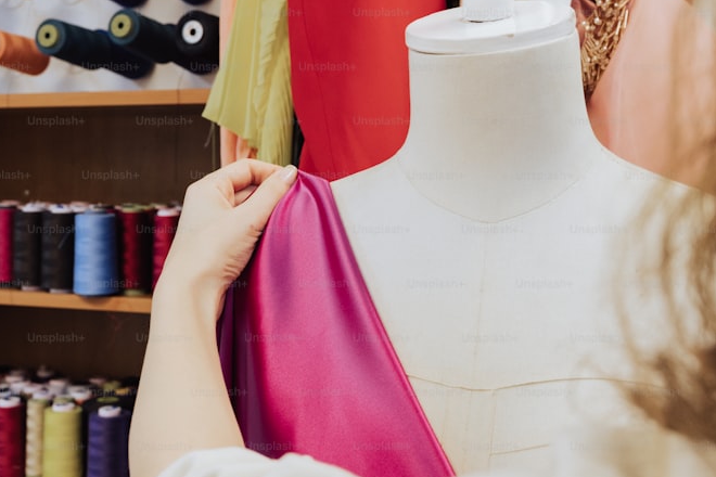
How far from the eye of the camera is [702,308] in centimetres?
34

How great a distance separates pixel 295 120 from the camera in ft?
3.21

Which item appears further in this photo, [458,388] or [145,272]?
[145,272]

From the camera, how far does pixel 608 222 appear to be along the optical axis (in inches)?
25.3

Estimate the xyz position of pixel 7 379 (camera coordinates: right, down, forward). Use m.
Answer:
(-0.79, 0.32, 1.67)

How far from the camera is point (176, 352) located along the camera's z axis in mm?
569

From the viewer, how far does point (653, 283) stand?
56 cm

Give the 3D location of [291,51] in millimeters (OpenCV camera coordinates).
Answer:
(-78, -219, 888)

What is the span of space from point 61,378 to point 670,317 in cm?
167

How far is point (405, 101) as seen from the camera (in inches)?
34.8

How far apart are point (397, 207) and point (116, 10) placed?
4.54 ft

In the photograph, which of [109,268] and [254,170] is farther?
[109,268]

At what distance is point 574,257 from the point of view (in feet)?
2.08

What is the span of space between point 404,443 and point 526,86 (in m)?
0.31

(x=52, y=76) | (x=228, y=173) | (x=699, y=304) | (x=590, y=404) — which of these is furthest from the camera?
(x=52, y=76)

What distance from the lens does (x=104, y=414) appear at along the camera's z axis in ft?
4.73

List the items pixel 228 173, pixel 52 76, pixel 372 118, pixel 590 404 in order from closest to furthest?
1. pixel 590 404
2. pixel 228 173
3. pixel 372 118
4. pixel 52 76

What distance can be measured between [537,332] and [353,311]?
0.15 m

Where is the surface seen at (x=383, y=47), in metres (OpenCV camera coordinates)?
(0.03, -0.22, 0.87)

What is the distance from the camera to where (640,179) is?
66 cm

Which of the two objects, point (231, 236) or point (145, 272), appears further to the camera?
point (145, 272)

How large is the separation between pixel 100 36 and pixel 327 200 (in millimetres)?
1082

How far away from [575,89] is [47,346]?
162 centimetres
